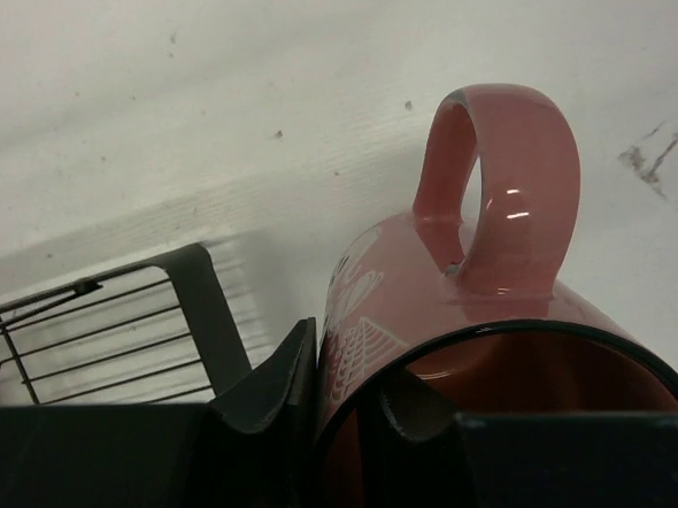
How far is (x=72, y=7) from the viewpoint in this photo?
0.26 meters

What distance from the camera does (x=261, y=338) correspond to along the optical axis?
28.7 cm

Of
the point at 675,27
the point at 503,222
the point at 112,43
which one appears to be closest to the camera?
the point at 503,222

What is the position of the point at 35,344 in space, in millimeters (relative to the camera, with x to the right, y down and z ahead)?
(-206, 61, 303)

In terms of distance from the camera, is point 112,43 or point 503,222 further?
point 112,43

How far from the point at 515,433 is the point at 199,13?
0.28m

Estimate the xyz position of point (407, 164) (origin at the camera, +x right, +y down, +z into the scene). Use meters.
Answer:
(0.038, -0.050, 0.254)

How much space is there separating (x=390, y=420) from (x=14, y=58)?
1.070 ft

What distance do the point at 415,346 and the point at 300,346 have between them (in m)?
0.03

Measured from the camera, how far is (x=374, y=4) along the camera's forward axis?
0.24 meters

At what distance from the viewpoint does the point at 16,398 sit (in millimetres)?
310

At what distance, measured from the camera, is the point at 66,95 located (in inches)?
10.78

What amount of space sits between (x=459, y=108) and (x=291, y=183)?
0.537ft

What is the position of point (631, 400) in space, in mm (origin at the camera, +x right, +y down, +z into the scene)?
(71, 35, 108)

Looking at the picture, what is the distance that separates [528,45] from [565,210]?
18.7 centimetres

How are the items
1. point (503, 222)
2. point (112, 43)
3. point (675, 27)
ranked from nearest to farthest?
point (503, 222)
point (675, 27)
point (112, 43)

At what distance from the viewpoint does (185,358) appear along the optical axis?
29.2 cm

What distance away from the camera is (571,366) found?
124 mm

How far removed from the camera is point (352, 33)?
24.5 centimetres

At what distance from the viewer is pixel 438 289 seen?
0.10 meters

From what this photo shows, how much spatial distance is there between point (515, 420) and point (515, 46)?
248 millimetres

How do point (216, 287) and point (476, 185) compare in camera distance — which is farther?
point (216, 287)

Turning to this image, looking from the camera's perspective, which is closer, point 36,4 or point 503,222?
point 503,222
